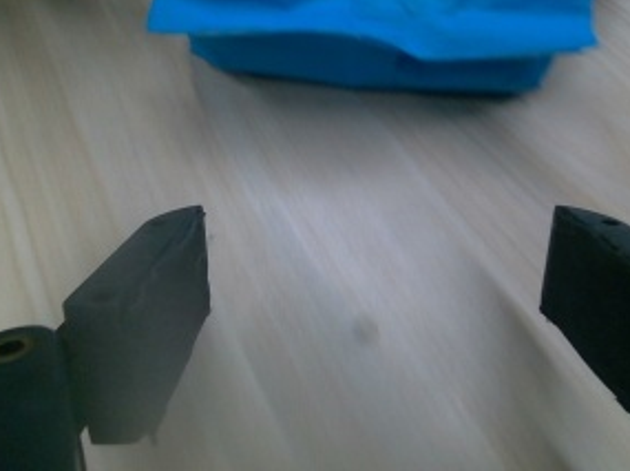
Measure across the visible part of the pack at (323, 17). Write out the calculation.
Actual span ≈ 12.7 cm
Edges: (149, 17), (593, 17)
Span in pixels = 593 - 149 = 444 px
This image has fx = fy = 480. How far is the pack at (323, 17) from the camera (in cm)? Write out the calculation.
Distance from the camera = focal length · actual span / span in pixels = 480 · 12.7 / 444 = 13.7 cm
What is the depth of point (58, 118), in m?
0.154
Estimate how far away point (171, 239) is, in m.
0.078
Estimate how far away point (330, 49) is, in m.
0.142
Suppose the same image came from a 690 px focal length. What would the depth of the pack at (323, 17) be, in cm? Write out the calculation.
Distance from the camera = focal length · actual span / span in pixels = 690 · 12.7 / 444 = 19.7 cm
